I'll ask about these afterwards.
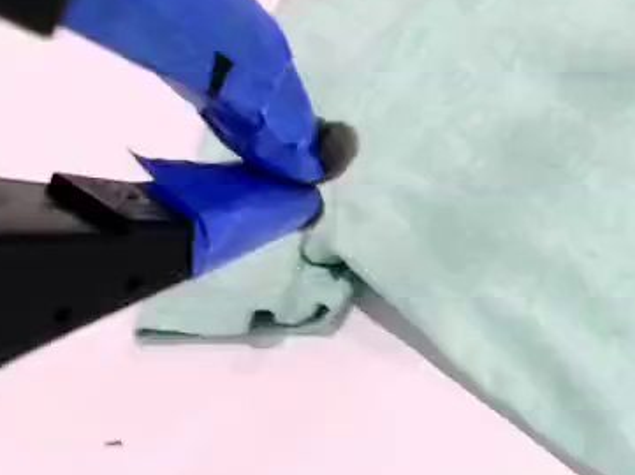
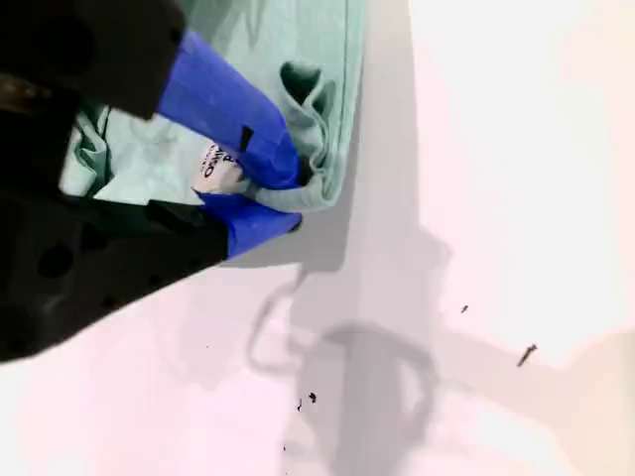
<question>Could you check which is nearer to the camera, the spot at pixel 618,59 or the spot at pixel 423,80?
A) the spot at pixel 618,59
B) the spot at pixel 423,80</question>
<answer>A)</answer>
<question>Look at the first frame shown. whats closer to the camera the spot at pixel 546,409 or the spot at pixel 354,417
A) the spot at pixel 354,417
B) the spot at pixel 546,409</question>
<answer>B)</answer>
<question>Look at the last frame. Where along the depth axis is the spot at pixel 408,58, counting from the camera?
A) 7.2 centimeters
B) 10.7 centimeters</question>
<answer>B)</answer>
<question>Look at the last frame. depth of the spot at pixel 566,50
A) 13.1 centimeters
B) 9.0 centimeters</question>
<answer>B)</answer>
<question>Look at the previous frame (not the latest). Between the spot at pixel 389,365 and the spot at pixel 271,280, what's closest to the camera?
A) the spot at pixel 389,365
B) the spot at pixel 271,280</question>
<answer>A)</answer>
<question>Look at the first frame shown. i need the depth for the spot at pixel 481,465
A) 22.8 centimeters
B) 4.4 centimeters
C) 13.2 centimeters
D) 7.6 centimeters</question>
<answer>C)</answer>
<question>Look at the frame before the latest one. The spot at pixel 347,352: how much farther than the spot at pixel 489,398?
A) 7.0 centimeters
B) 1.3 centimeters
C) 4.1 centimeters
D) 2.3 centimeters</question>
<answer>D)</answer>
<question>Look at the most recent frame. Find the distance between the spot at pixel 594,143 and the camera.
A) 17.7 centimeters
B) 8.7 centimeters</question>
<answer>B)</answer>
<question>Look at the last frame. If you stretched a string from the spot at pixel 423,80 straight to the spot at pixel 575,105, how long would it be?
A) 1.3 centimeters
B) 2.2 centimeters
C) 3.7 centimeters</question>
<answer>C)</answer>
